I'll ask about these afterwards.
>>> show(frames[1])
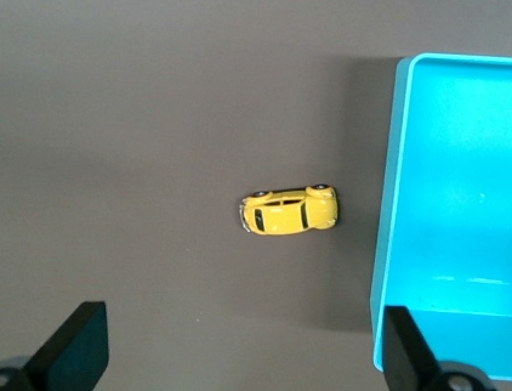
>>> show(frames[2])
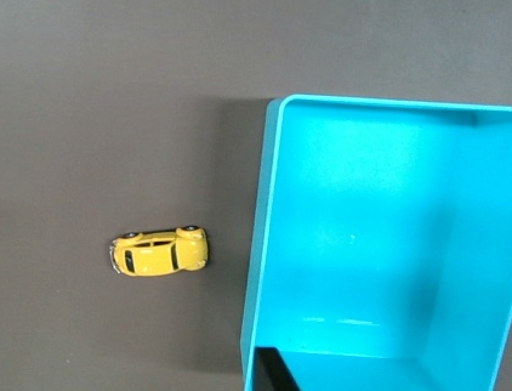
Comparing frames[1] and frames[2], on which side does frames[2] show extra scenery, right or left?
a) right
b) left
a
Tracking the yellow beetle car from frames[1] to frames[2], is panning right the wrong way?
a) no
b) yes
b
